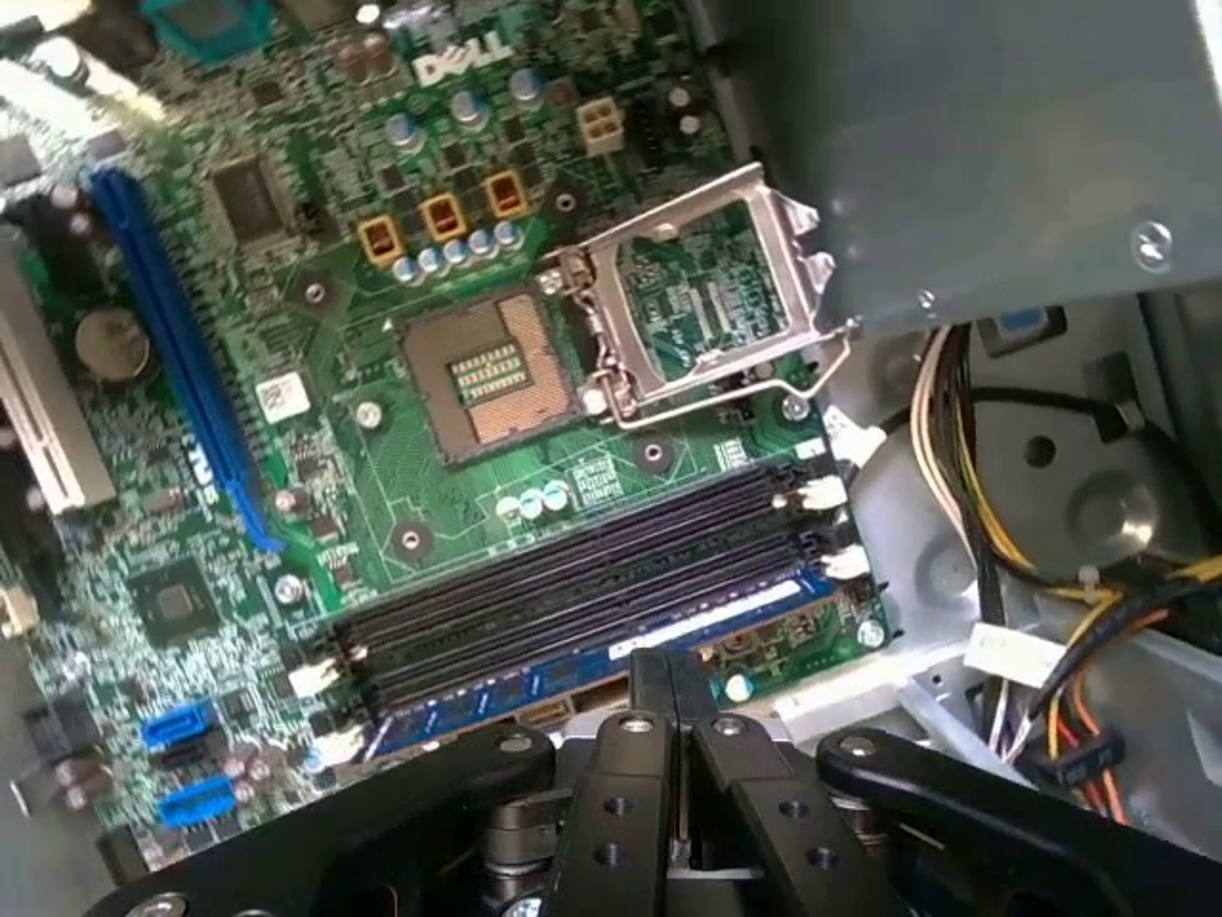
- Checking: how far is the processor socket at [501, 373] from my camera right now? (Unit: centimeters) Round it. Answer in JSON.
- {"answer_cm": 21}
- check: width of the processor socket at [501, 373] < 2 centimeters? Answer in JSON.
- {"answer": false}
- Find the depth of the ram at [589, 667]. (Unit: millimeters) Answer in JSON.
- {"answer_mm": 203}
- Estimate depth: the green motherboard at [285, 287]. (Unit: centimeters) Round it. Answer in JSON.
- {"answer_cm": 21}
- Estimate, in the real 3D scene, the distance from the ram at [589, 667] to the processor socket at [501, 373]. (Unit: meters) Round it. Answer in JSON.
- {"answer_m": 0.09}
